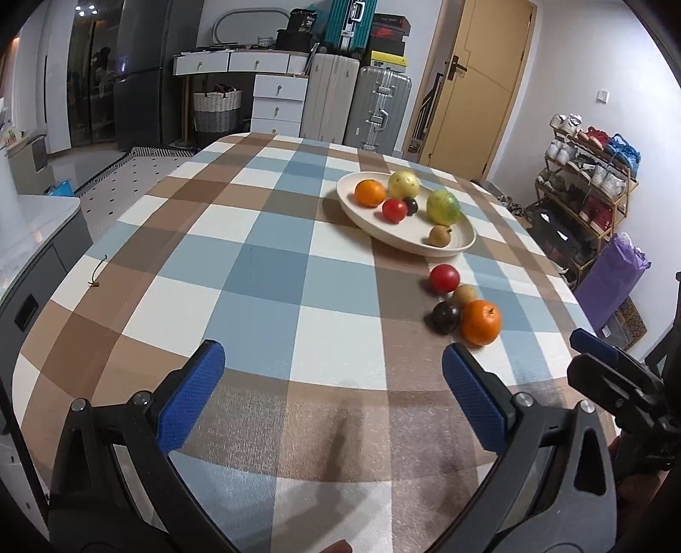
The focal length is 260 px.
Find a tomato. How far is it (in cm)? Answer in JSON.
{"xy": [393, 208], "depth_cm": 31.6}
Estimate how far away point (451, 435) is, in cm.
14.0
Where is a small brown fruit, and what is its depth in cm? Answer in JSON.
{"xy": [441, 235], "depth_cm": 29.2}
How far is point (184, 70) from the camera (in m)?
1.19
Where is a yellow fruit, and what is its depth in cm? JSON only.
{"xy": [403, 183], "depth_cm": 35.5}
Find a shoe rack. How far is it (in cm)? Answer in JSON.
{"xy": [552, 195], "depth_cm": 119.9}
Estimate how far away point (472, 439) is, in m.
0.14
